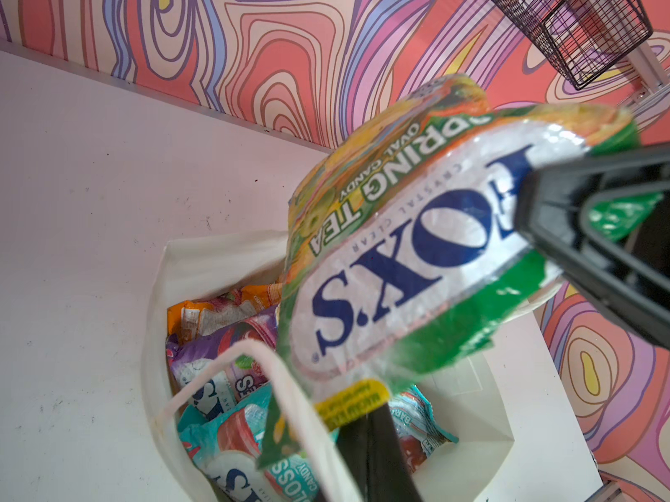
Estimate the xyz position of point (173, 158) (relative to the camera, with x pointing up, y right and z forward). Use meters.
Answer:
(0.133, -0.244, 0.455)

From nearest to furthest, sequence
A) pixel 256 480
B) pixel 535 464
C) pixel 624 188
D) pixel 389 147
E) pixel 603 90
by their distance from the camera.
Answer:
pixel 624 188 → pixel 389 147 → pixel 256 480 → pixel 535 464 → pixel 603 90

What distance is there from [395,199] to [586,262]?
1.98 inches

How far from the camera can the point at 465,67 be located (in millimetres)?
533

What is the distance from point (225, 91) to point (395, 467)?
601 millimetres

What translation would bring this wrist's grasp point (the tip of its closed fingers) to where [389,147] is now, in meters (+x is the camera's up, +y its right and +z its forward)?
(0.084, 0.011, 0.003)

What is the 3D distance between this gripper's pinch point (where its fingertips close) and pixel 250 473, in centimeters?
12.3

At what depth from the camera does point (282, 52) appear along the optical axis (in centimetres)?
48.3

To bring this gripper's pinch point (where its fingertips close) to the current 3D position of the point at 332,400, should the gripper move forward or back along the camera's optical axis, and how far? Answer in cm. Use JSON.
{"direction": "back", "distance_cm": 2.4}

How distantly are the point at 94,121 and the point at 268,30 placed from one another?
281 mm

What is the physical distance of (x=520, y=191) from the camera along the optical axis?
0.216 ft

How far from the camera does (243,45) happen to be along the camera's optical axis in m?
0.470

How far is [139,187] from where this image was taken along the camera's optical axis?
1.359ft

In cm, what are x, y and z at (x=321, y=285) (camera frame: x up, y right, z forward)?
(-0.9, -0.3, 8.3)

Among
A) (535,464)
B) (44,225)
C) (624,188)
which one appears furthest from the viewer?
(535,464)

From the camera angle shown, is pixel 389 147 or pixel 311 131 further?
pixel 311 131

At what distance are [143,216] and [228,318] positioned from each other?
0.238m

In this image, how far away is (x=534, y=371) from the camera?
62.4 cm

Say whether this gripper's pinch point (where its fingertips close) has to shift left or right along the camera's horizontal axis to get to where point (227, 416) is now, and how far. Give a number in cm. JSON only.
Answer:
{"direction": "left", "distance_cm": 7.3}

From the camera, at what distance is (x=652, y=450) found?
541 mm

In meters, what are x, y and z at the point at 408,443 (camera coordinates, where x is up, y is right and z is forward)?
(-0.154, 0.065, 0.238)

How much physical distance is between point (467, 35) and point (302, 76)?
0.310 m

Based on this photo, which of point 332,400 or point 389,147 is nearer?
point 332,400

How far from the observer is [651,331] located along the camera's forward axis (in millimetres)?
67

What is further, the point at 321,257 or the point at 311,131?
the point at 311,131

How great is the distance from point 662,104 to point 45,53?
1.187m

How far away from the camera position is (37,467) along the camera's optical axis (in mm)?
273
